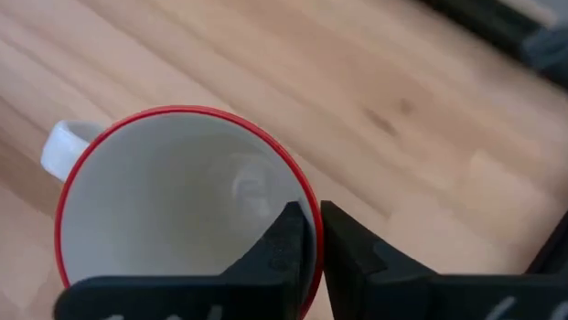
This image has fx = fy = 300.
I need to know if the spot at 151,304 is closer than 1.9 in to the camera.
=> Yes.
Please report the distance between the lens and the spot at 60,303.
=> Around 1.4 in.
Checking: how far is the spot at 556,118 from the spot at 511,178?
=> Close to 2.1 in.
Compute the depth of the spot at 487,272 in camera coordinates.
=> Maybe 7.9 in.
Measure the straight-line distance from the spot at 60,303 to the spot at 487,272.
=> I get 9.5 in.
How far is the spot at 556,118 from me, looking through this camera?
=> 8.0 in from the camera.
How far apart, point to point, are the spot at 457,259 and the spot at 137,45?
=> ~11.0 in
